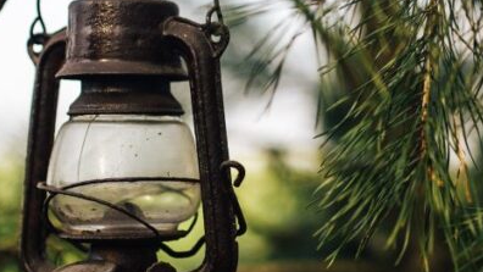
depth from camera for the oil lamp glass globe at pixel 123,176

95.8 cm

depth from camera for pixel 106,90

95.8 cm

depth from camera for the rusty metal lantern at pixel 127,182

95.9 cm

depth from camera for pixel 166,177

96.7 cm

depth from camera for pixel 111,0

94.5 cm

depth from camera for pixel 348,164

93.4 cm

